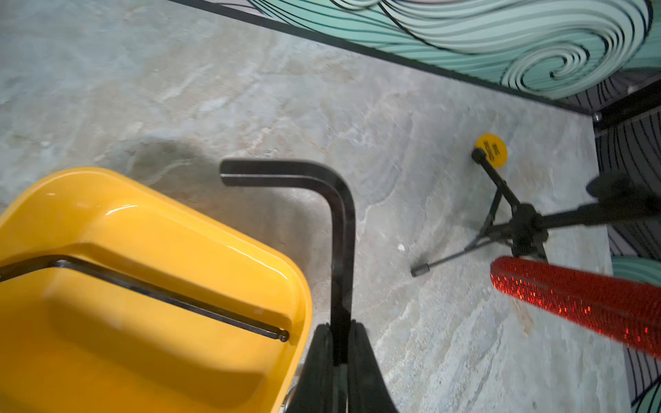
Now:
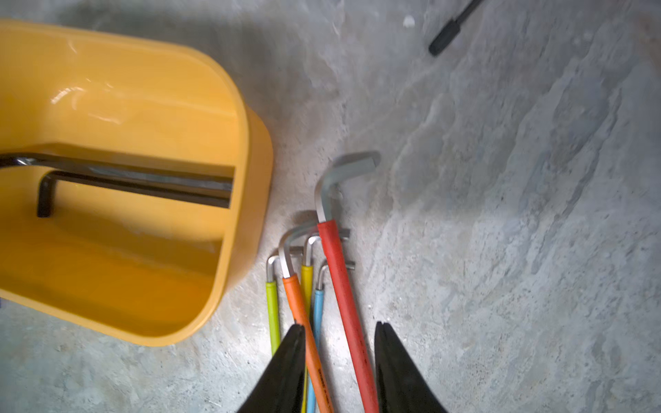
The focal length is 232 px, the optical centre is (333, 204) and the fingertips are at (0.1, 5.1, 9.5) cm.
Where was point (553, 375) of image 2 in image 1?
out of view
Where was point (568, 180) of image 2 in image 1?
[476, 377]
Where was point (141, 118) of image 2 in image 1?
[189, 247]
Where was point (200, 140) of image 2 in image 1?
[240, 281]
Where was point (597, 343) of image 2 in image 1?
out of view
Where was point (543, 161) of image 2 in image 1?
[464, 361]
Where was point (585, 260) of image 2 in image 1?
out of view
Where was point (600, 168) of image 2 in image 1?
[492, 372]
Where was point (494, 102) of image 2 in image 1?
[442, 314]
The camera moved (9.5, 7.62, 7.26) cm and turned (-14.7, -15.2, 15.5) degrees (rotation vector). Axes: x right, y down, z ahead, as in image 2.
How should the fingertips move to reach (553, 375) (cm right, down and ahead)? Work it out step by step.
Match in image 1: out of view, so can't triangulate
Depth by eye ≈ 17.1 cm
Right of the camera ≈ 16.3 cm
Down from the camera ≈ 11.9 cm
From the fingertips = (right, down, depth) - fingertips = (16.3, 11.9, 17.1) - (0.1, 5.1, 9.5) = (16.2, 6.8, 7.6) cm
Would the fingertips close on that exact spot? no
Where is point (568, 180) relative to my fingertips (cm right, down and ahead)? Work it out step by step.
Match in image 1: (476, 377)
Lens distortion: small, but non-square pixels can throw off triangulation
Depth by eye ≈ 16.6 cm
Right of the camera = (x - centre x) * depth / focal length = (568 - 333) * 16.6 / 232 = 16.8 cm
Down from the camera = (y - centre y) * depth / focal length = (180 - 204) * 16.6 / 232 = -1.7 cm
From the fingertips = (right, down, depth) - fingertips = (16.8, -1.7, 16.6) - (0.1, 5.1, 9.5) = (16.7, -6.8, 7.1) cm
Would the fingertips close on that exact spot? no
